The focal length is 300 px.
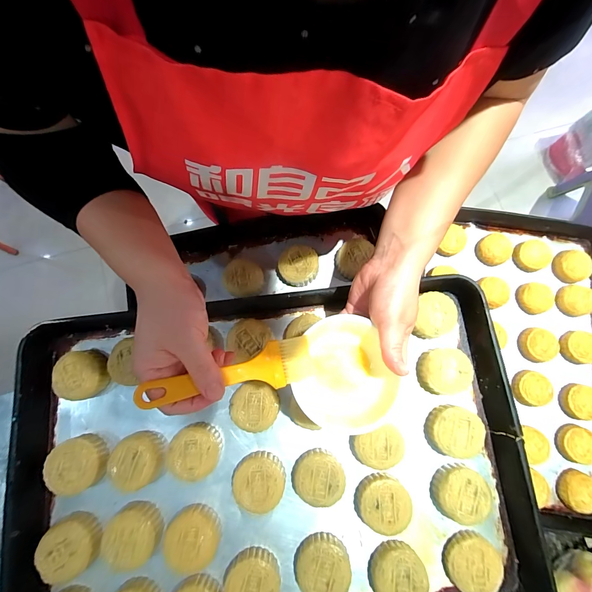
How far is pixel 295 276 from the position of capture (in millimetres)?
452

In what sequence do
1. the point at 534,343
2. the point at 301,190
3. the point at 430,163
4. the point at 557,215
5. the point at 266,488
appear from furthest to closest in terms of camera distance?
1. the point at 557,215
2. the point at 534,343
3. the point at 266,488
4. the point at 430,163
5. the point at 301,190

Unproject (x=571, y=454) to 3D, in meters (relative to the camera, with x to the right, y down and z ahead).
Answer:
(0.528, 0.303, 0.569)

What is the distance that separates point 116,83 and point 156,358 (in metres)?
0.180

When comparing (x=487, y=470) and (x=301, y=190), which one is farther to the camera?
(x=487, y=470)

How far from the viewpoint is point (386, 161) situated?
0.785 ft

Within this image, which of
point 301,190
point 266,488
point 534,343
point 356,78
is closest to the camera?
point 356,78

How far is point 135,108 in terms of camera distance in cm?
18.1

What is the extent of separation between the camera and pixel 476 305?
40.0cm

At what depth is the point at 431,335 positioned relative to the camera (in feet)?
1.313

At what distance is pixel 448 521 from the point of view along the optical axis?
1.231ft

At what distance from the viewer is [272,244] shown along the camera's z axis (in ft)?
1.606

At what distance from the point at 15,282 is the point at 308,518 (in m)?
1.564

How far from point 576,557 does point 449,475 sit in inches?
19.91

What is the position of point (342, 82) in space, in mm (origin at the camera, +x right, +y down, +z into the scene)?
(27, -126, 175)

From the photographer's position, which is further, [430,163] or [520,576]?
[520,576]

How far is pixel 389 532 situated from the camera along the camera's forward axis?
0.349 metres

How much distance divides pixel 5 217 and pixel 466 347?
1.806 meters

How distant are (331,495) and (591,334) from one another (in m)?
0.640

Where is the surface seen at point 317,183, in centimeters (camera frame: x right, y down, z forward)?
(1.8, -9.6, 25.2)

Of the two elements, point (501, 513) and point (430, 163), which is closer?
point (430, 163)

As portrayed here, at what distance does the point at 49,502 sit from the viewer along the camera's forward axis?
37.2cm

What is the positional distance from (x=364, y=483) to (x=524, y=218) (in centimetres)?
67.6
